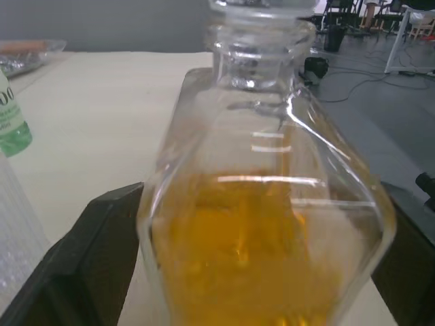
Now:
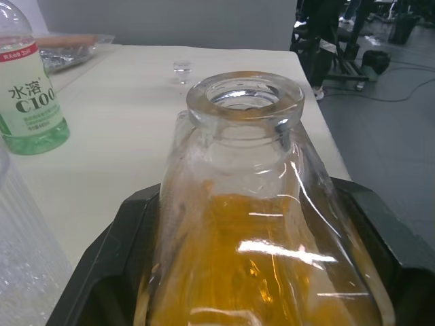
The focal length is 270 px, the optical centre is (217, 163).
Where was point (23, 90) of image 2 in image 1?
out of view
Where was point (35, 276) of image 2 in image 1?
[28, 267]
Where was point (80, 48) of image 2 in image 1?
[29, 55]
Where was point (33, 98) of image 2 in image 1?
out of view
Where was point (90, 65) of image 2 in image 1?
[43, 72]
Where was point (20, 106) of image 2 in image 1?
out of view
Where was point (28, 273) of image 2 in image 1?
[22, 263]
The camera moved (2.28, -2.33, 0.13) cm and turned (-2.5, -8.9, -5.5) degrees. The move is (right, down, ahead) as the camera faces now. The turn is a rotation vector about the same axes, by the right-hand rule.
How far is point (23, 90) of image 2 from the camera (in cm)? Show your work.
In image 1: out of view, so can't triangulate
Depth ≈ 24.6 cm
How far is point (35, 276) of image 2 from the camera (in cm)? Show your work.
In image 1: (28, 267)
Lens distortion: small
With the camera's turn undone = (28, 267) rotated by (2.5, 8.9, 5.5) degrees = (79, 230)
Shift in y = 230 − 276 = -46 px
Pixels from centre = 230 − 163 = 67 px
Depth = (focal length × move down − pixels from centre × move ahead) ÷ shift = (270 × (-2.33) − 67 × 0.13) ÷ (-46) = (-629.1 − 8.71) ÷ (-46) = -637.81 ÷ (-46) = 13.9 cm
